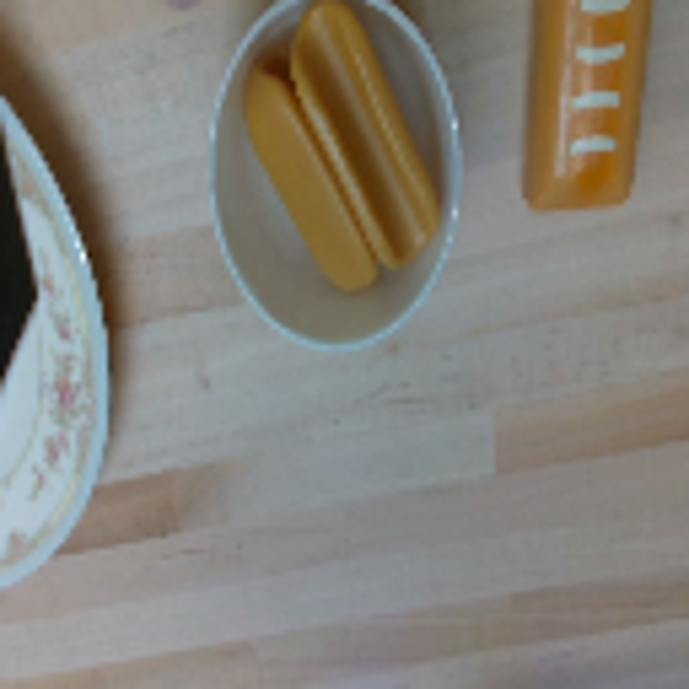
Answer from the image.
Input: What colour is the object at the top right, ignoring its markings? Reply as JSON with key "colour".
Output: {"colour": "orange"}
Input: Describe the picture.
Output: A pale oval bowl holding a tan, bun-like object sits on a wooden surface, with part of a floral plate on the left and an orange object with white marks at the top right.
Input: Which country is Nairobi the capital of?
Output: Kenya
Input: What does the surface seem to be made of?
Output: Light wood planks
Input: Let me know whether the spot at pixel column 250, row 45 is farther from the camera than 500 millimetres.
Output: No
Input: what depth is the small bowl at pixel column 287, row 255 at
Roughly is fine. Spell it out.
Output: Two hundred ninety-two millimetres
